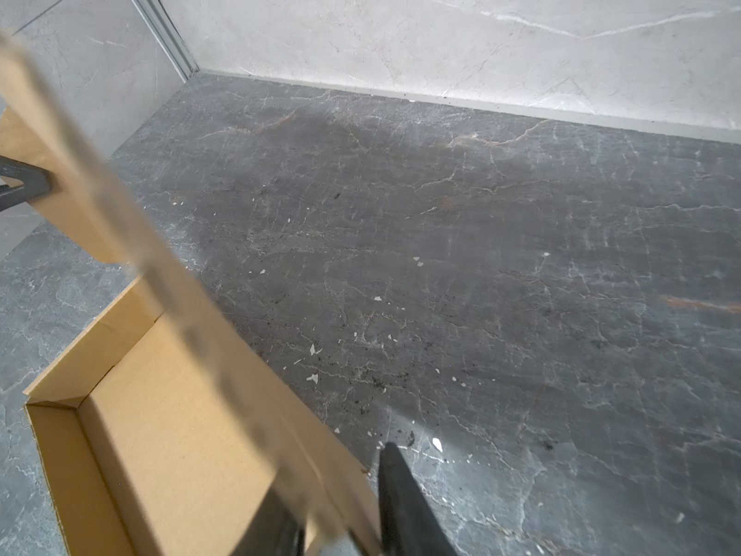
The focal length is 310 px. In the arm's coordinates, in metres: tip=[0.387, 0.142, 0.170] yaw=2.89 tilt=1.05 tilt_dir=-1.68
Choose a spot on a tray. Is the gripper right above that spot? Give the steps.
Tray: pixel (149, 432)
Where the gripper would land: (401, 478)
Error right in the picture ≈ -0.220 m
Error up in the picture ≈ 0.031 m
Picture right, in the arm's axes = (cos(yaw), sin(yaw)) = (cos(2.89), sin(2.89)) = (-0.969, 0.249)
Picture up, in the arm's axes = (-sin(yaw), cos(yaw)) = (-0.249, -0.969)
Move = error right × picture right + error up × picture up = -0.220 × (-0.969, 0.249) + 0.031 × (-0.249, -0.969) = (0.205, -0.085) m
Goal = tip + move = (0.387, 0.142) + (0.205, -0.085) = (0.592, 0.057) m
Length of the move = √(0.205² + (-0.085)²) = 0.222 m
Lined up (within 0.02 m)? 0.222 ≥ 0.02, so no
